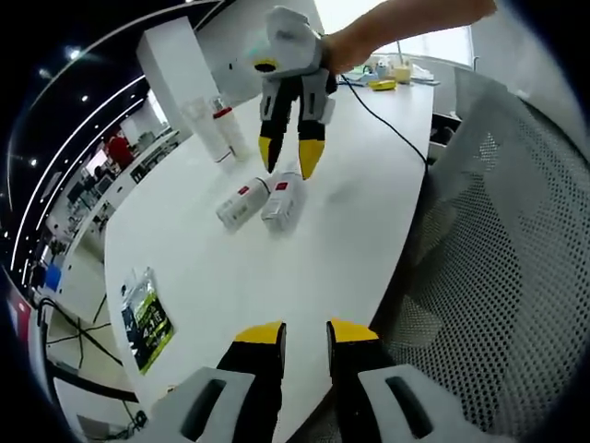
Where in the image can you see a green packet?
(143,314)

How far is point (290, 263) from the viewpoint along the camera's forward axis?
0.207m

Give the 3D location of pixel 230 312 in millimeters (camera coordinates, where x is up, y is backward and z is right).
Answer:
(-85, -187, -80)

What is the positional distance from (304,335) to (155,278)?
271 mm

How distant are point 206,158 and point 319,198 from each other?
45.0 cm

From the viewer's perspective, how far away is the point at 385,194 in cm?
23.3

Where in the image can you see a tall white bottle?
[205, 129]

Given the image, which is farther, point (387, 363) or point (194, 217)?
point (194, 217)

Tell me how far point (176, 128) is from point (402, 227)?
3219mm

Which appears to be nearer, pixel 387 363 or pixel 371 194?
pixel 387 363

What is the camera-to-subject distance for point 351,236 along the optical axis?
20.8 cm

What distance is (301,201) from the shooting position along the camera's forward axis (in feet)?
0.867

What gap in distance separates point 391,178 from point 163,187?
632 millimetres

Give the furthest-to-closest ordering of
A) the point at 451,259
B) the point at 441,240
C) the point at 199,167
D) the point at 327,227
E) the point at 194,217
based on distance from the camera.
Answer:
the point at 199,167 > the point at 194,217 > the point at 327,227 > the point at 441,240 > the point at 451,259

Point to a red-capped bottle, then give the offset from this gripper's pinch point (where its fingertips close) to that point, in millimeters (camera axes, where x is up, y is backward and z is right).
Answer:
(227, 125), offset (270, -206, -153)

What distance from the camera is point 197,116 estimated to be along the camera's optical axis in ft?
0.949

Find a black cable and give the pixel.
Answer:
(387, 124)

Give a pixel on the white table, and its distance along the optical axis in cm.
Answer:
[341, 231], 21.6 cm

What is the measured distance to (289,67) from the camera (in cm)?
14.9

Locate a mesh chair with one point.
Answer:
(498, 277)

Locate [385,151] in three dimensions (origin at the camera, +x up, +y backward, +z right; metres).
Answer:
(0.139, -0.292, 0.140)

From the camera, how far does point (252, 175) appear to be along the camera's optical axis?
0.347 m

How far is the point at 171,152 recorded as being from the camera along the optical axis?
83.1cm
